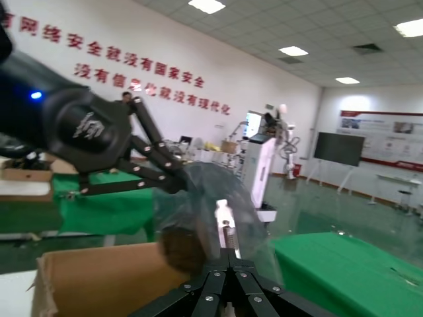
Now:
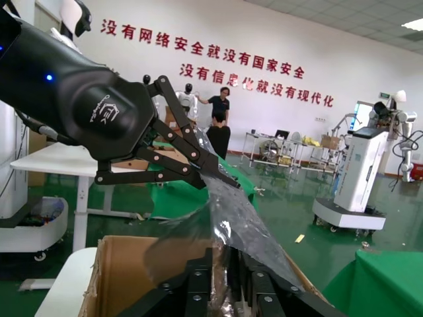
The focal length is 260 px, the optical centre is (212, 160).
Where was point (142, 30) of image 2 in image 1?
[24, 18]
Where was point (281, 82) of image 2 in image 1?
[183, 90]
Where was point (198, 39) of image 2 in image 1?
[96, 38]
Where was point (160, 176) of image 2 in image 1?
[140, 184]
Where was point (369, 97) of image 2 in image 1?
[258, 107]
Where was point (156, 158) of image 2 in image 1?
[136, 168]
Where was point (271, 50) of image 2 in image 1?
[173, 58]
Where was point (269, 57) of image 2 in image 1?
[172, 65]
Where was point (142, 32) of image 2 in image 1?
[24, 21]
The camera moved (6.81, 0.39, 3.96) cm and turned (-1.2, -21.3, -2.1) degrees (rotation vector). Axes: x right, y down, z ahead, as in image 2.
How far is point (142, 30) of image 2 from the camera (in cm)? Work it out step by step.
In image 1: (24, 18)
Lens distortion: small
With the camera's turn undone = (24, 18) rotated by (1.2, 21.3, 2.1) degrees = (148, 30)
Parallax in x = 148 - 142 = 6 px, too small to triangulate
Depth ≈ 503.6 cm
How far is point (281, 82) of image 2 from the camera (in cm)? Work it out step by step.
In image 1: (183, 90)
Lens distortion: small
With the camera's turn undone = (183, 90) rotated by (1.2, 21.3, 2.1) degrees = (284, 83)
Parallax in x = 284 - 281 = 3 px, too small to triangulate
Depth ≈ 574.7 cm
